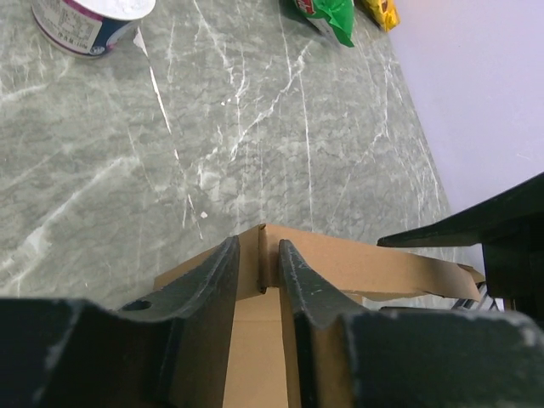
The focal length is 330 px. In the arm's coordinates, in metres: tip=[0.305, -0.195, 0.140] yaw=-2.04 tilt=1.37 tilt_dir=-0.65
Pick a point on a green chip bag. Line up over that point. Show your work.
Green chip bag: pixel (331, 16)
Where the gripper would land: (256, 246)
Offset right in the picture: about 0.172 m
Offset up in the picture: about 0.377 m
Picture right, in the arm's axes = (cos(yaw), sin(yaw)) = (cos(-2.04), sin(-2.04)) = (-0.452, -0.892)
Picture up, in the arm's axes = (-sin(yaw), cos(yaw)) = (0.892, -0.452)
Move = offset right * picture right + offset up * picture up = 0.172 * (-0.452, -0.892) + 0.377 * (0.892, -0.452) = (0.259, -0.324) m
New position = tip + move = (0.305, -0.195) + (0.259, -0.324) = (0.564, -0.519) m
Length of the move = sqrt(0.259^2 + (-0.324)^2) = 0.415 m
Already lined up (within 0.02 m)? 0.415 >= 0.02, so no
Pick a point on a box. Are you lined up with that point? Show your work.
Box: pixel (375, 272)
Where the gripper would land: (256, 246)
Offset right in the picture: about 0.078 m
Offset up in the picture: about -0.001 m
Picture right, in the arm's axes = (cos(yaw), sin(yaw)) = (cos(-2.04), sin(-2.04)) = (-0.452, -0.892)
Picture up, in the arm's axes = (-sin(yaw), cos(yaw)) = (0.892, -0.452)
Move = offset right * picture right + offset up * picture up = 0.078 * (-0.452, -0.892) + (-0.001) * (0.892, -0.452) = (-0.036, -0.069) m
New position = tip + move = (0.305, -0.195) + (-0.036, -0.069) = (0.269, -0.264) m
Length of the move = sqrt((-0.036)^2 + (-0.069)^2) = 0.078 m
Lined up (within 0.02 m)? 0.078 >= 0.02, so no
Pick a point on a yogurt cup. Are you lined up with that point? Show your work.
Yogurt cup: pixel (86, 29)
Where the gripper would land: (256, 246)
Offset right in the picture: about -0.083 m
Offset up in the picture: about 0.146 m
Picture right, in the arm's axes = (cos(yaw), sin(yaw)) = (cos(-2.04), sin(-2.04)) = (-0.452, -0.892)
Picture up, in the arm's axes = (-sin(yaw), cos(yaw)) = (0.892, -0.452)
Move = offset right * picture right + offset up * picture up = -0.083 * (-0.452, -0.892) + 0.146 * (0.892, -0.452) = (0.168, 0.008) m
New position = tip + move = (0.305, -0.195) + (0.168, 0.008) = (0.473, -0.187) m
Length of the move = sqrt(0.168^2 + 0.008^2) = 0.168 m
Lined up (within 0.02 m)? 0.168 >= 0.02, so no
